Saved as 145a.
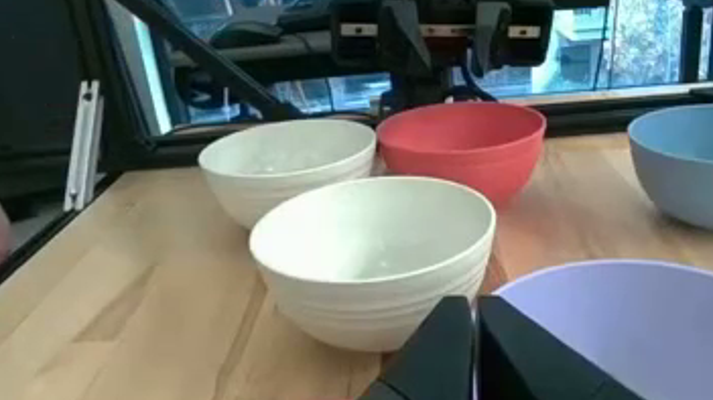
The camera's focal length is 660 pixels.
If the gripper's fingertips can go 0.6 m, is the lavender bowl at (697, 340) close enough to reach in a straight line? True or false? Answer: True
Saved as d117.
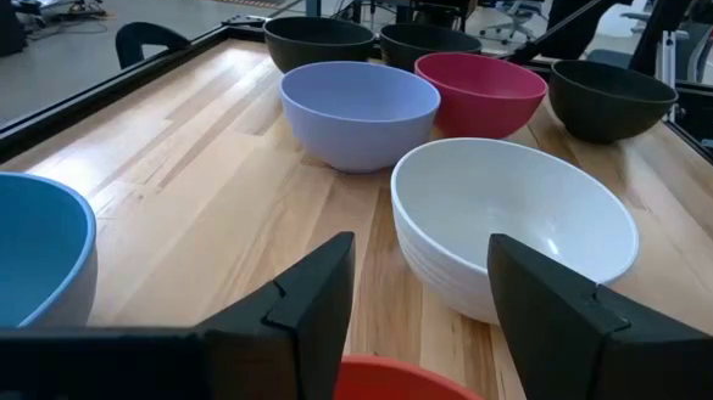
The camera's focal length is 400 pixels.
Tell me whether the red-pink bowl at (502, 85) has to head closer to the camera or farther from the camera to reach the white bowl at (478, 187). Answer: Closer
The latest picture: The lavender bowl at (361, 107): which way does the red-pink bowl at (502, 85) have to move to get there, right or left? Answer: Left
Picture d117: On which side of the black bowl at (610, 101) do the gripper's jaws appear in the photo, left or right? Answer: Left
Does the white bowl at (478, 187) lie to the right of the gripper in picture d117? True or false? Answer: True
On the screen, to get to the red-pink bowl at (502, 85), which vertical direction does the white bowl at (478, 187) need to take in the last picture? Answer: Up
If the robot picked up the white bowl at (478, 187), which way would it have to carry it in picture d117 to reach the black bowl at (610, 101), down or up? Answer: Up
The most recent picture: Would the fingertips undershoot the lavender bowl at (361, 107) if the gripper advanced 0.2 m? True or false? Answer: True
